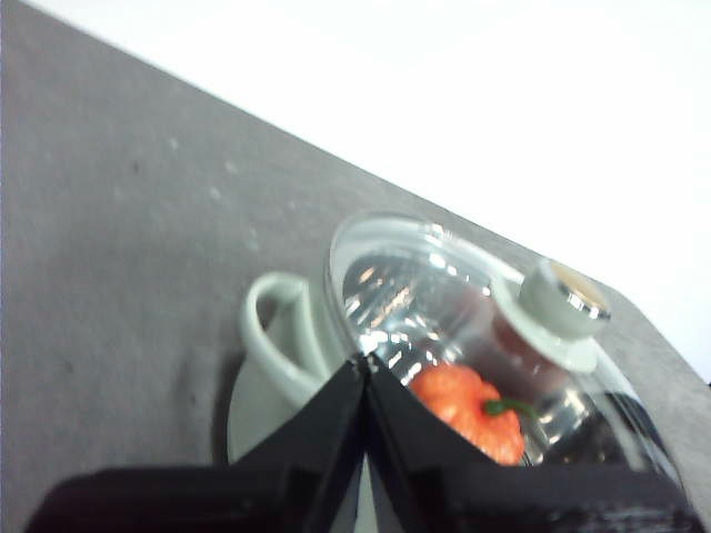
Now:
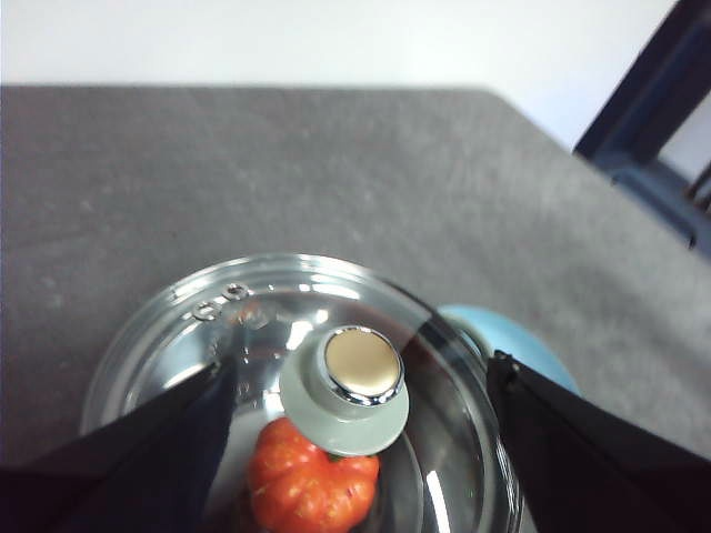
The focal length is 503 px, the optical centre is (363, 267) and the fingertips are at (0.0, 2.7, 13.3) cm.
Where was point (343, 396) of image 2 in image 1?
[564, 295]
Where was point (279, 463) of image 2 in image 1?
[441, 383]
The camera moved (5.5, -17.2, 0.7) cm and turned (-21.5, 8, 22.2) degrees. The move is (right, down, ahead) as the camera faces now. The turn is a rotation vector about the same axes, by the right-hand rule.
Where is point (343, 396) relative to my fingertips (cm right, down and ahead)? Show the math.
In image 1: (564, 295)
Lens distortion: small
Corrected for the turn = (564, 295) rotated by (21.5, -8, -22.2) degrees = (458, 39)
Parallax in y = 39 - 396 = -357 px
Pixels from centre = 39 - 267 = -228 px
Depth = (focal length × move down - pixels from centre × move ahead) / parallax = (503 × (-17.2) - (-228) × 0.7) / (-357) = (-8651.6 - (-159.6)) / (-357) = -8492 / (-357) = 23.8 cm
Right of the camera = (x - centre x) × depth / focal length = (343 - 363) × 23.8 / 503 = -0.9 cm
Down from the camera = (y - centre y) × depth / focal length = (396 - 267) × 23.8 / 503 = 6.1 cm
From the fingertips = (right, down, depth) - fingertips = (-0.9, 6.1, 23.8) - (0.0, 2.7, 13.3) = (-0.9, 3.4, 10.5) cm
Is that point where the fingertips would close? no
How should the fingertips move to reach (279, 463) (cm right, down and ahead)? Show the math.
In image 1: (441, 383)
Lens distortion: small
Corrected for the turn = (441, 383) rotated by (21.5, -8, -22.2) degrees = (372, 172)
Parallax in y = 172 - 463 = -291 px
Pixels from centre = 172 - 267 = -95 px
Depth = (focal length × move down - pixels from centre × move ahead) / parallax = (503 × (-17.2) - (-95) × 0.7) / (-291) = (-8651.6 - (-66.5)) / (-291) = -8585.1 / (-291) = 29.5 cm
Right of the camera = (x - centre x) × depth / focal length = (279 - 363) × 29.5 / 503 = -4.9 cm
Down from the camera = (y - centre y) × depth / focal length = (463 - 267) × 29.5 / 503 = 11.5 cm
From the fingertips = (right, down, depth) - fingertips = (-4.9, 11.5, 29.5) - (0.0, 2.7, 13.3) = (-4.9, 8.8, 16.2) cm
Is that point where the fingertips would close? no
